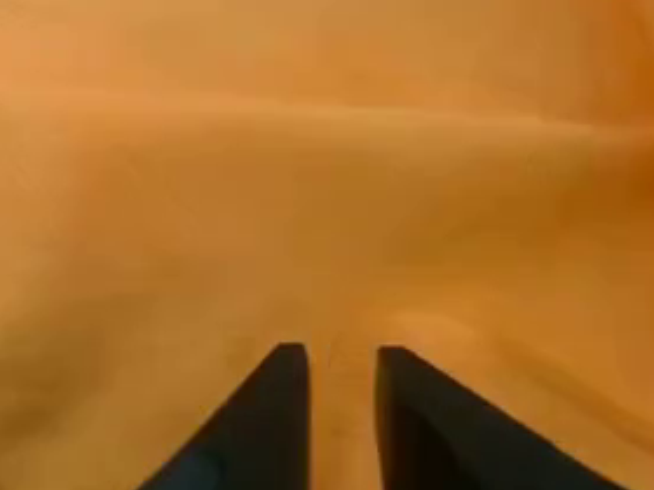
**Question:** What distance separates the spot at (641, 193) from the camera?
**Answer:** roughly 17.1cm

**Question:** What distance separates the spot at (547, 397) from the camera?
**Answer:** roughly 14.3cm

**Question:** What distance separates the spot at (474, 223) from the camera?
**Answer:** roughly 15.2cm

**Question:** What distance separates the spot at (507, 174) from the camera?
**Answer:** roughly 15.5cm

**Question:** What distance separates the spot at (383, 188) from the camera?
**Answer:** roughly 14.4cm

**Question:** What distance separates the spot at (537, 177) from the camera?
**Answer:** roughly 15.8cm

